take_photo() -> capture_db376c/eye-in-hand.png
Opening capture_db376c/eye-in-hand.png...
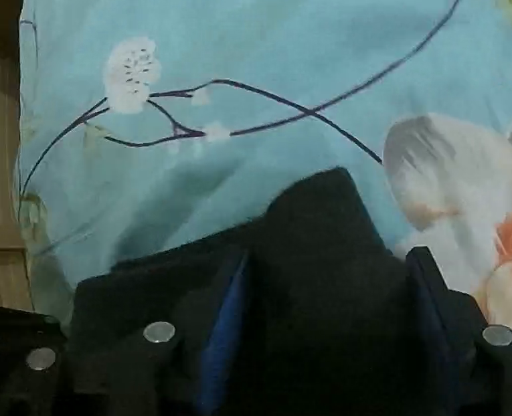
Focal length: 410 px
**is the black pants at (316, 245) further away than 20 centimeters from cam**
no

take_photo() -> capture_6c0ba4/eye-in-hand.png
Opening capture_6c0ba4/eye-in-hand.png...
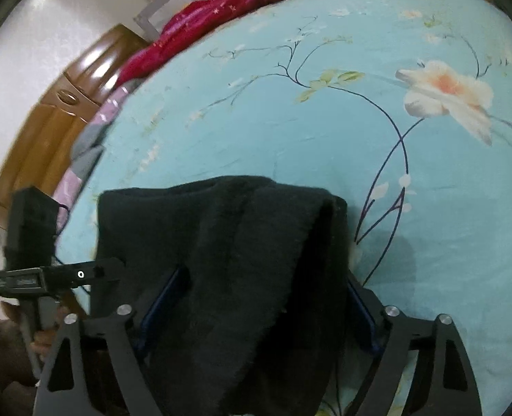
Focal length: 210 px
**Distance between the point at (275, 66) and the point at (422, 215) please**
24.6 centimeters

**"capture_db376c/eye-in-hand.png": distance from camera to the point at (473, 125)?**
11.6 centimeters

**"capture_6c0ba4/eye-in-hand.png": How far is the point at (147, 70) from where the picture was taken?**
87.2 centimeters

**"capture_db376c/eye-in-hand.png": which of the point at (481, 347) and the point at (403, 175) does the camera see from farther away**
the point at (403, 175)

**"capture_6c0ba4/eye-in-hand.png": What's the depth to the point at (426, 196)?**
9.3 centimeters

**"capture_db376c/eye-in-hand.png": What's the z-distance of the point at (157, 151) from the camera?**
14.8 centimeters

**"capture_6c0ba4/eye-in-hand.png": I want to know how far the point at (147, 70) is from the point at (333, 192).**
125.6 centimeters

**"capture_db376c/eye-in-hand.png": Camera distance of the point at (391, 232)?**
12.4 centimeters

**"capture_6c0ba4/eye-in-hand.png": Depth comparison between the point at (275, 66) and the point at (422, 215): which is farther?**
the point at (275, 66)

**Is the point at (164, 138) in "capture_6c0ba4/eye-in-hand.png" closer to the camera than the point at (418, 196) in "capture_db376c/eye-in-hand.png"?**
no

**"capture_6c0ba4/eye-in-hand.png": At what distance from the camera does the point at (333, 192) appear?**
12.6 centimeters

